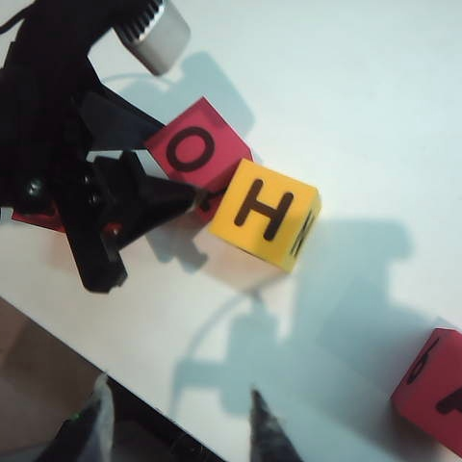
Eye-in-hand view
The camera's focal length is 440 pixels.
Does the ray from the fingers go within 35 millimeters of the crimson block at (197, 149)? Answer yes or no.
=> Yes.
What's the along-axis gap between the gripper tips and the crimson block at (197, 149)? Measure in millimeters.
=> 193 millimeters.
